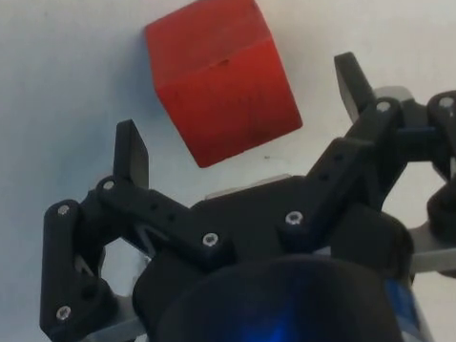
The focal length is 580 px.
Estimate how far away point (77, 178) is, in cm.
32.1
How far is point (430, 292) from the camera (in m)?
0.452
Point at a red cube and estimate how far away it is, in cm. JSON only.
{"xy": [221, 84], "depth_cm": 22.5}
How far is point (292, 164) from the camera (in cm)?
33.3
